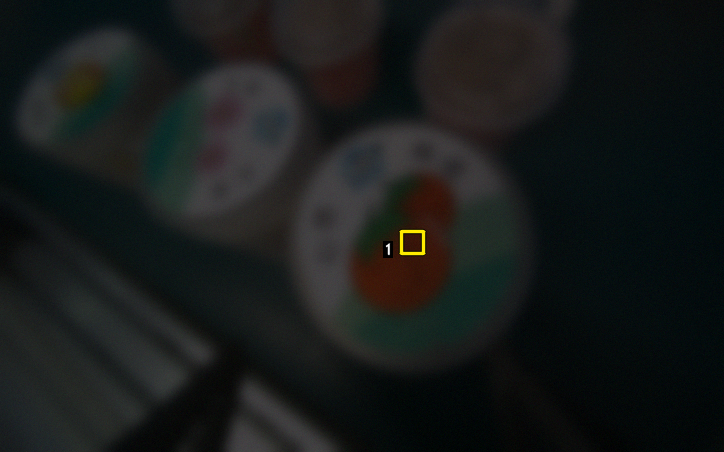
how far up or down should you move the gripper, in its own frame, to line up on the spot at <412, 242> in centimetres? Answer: 4.1 centimeters up
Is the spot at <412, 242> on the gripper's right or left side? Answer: Right
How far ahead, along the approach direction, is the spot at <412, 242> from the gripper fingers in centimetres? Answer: 1.1 centimeters
